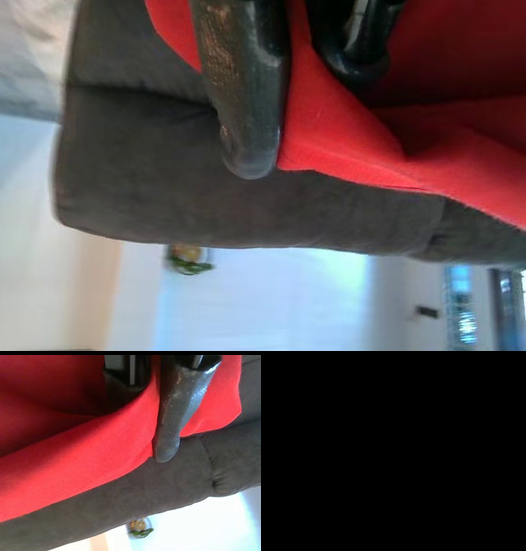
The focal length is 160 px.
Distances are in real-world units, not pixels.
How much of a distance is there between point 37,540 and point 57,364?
526 millimetres

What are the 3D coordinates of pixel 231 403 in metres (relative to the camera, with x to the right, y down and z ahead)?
(0.056, -0.029, 0.088)

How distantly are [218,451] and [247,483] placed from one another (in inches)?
5.42

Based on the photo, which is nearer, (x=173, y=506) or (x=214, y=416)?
(x=214, y=416)

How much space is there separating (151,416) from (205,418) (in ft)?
0.166

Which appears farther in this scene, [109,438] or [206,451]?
[206,451]

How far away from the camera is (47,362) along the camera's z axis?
6.4 centimetres

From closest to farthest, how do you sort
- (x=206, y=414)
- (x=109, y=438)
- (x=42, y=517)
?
(x=109, y=438)
(x=206, y=414)
(x=42, y=517)

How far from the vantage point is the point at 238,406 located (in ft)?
0.304

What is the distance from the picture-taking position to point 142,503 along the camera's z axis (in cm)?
46.6

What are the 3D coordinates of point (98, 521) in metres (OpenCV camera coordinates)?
(-0.094, 0.191, 0.455)

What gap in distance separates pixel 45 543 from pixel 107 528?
0.587 ft

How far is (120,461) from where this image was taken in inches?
2.48

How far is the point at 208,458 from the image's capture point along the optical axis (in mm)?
517

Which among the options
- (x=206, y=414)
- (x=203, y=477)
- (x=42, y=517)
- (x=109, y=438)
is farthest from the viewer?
(x=203, y=477)

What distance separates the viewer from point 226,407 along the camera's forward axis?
0.297 ft

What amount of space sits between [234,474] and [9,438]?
0.581 meters

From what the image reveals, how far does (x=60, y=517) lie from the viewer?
437mm

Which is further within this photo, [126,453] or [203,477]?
[203,477]

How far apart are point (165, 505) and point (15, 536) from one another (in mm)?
432

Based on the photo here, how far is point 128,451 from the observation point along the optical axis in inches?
2.46

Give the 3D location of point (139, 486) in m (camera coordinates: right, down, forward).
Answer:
(0.024, 0.091, 0.462)

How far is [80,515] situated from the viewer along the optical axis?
44.1 cm
